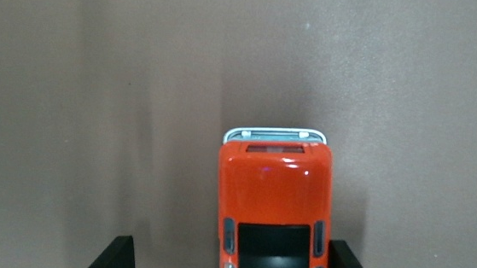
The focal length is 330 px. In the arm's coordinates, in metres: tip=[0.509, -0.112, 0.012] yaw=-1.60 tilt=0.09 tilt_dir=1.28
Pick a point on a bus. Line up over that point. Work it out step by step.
Bus: pixel (273, 237)
Where the gripper would land: (234, 247)
Error right in the picture ≈ 0.020 m
Error up in the picture ≈ 0.019 m
Picture right, in the arm's axes = (cos(yaw), sin(yaw)) = (cos(-1.60), sin(-1.60)) = (-0.029, -1.000)
Picture up, in the arm's axes = (-sin(yaw), cos(yaw)) = (1.000, -0.029)
Move = error right × picture right + error up × picture up = 0.020 × (-0.029, -1.000) + 0.019 × (1.000, -0.029) = (0.018, -0.021) m
Target = tip + move = (0.509, -0.112) + (0.018, -0.021) = (0.527, -0.133) m
Length of the move = √(0.018² + (-0.021)²) = 0.028 m
Lined up to begin with (within 0.02 m)? 0.028 ≥ 0.02, so no
